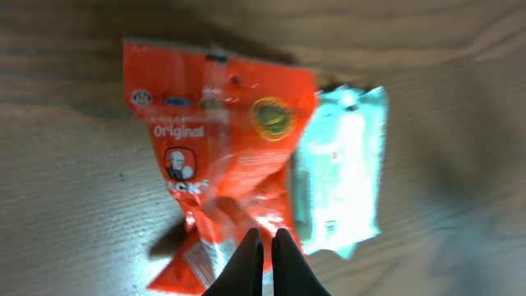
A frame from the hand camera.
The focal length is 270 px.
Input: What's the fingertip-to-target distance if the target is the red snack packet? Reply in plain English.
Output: The distance from the fingertips to the red snack packet is 3 inches.
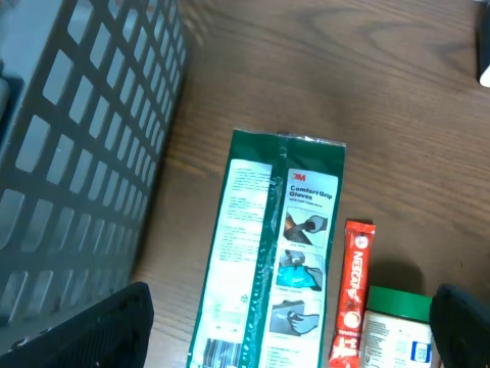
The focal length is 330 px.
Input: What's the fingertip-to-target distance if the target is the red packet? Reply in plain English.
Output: The distance from the fingertips to the red packet is 12 inches.
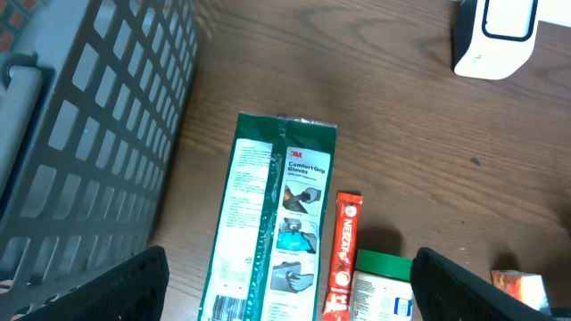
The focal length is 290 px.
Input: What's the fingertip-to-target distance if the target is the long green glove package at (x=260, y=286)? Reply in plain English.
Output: The distance from the fingertips to the long green glove package is 11 inches.
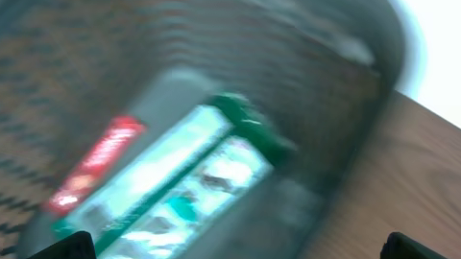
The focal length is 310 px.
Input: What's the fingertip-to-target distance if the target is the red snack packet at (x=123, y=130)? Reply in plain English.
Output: The distance from the fingertips to the red snack packet at (x=123, y=130) is 15 inches.
